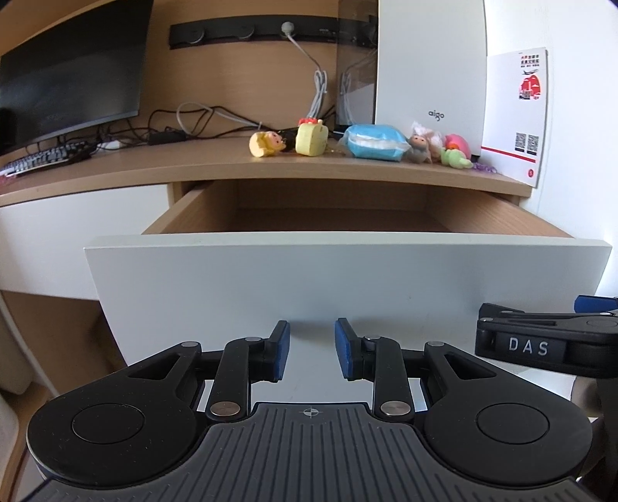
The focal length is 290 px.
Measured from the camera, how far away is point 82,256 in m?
0.30

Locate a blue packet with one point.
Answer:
(374, 143)

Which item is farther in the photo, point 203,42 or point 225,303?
point 203,42

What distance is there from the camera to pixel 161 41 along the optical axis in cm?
59.7

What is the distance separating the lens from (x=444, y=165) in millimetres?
351

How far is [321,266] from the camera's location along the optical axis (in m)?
0.13

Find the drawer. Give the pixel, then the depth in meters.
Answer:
(347,278), 0.133 meters

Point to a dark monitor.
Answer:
(73, 65)

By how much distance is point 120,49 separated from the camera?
0.50 m

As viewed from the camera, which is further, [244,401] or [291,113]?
[291,113]

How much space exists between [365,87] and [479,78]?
203 mm

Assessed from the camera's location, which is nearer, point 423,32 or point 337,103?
point 423,32

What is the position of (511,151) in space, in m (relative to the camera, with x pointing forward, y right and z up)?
(0.339, 0.301, 0.154)

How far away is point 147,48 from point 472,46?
854 millimetres

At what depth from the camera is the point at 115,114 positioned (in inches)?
22.90

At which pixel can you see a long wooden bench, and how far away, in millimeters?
(193,170), 271 millimeters

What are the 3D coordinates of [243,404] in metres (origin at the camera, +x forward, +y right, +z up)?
(0.062, -0.016, -0.036)

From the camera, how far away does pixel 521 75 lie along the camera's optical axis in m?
0.28

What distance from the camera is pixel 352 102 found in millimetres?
521

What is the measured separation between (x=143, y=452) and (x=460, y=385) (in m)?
0.08

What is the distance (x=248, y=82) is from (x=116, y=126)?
434 millimetres
